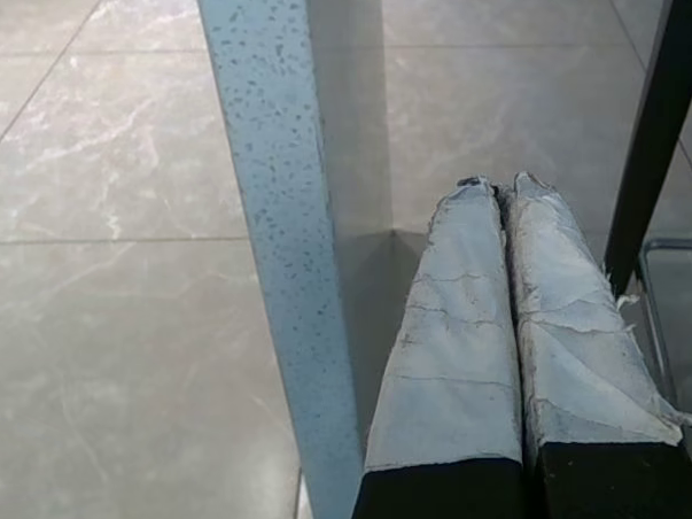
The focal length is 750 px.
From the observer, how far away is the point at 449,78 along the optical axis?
1427 mm

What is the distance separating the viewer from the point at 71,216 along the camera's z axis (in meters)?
1.185

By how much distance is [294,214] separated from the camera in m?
0.337

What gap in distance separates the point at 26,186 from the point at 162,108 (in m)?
0.281

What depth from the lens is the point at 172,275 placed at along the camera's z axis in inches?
42.26

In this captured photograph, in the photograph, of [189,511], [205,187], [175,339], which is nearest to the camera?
[189,511]

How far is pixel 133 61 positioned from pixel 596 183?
37.47 inches

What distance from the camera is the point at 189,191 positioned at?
1215 millimetres

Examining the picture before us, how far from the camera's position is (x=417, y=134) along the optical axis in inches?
50.77

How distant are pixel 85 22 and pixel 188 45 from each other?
0.279m

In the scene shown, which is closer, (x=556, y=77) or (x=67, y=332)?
(x=67, y=332)

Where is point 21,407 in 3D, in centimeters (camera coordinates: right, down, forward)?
(-37.7, 17.3, 92.1)

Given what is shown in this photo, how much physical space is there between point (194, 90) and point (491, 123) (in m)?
0.569

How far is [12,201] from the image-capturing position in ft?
4.014

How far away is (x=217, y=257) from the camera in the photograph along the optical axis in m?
1.096

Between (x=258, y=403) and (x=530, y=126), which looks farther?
(x=530, y=126)

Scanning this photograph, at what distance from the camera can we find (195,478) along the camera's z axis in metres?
0.833

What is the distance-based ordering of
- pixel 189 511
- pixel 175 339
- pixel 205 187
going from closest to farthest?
pixel 189 511
pixel 175 339
pixel 205 187

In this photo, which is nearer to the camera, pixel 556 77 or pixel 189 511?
pixel 189 511

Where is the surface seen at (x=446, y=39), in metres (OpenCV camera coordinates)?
(0.216, -0.462, 1.536)

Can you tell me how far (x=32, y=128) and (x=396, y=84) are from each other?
66.0 cm

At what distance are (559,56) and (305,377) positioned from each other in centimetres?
124.5

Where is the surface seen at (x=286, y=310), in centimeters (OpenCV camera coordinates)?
(-2.8, 2.6, 37.9)
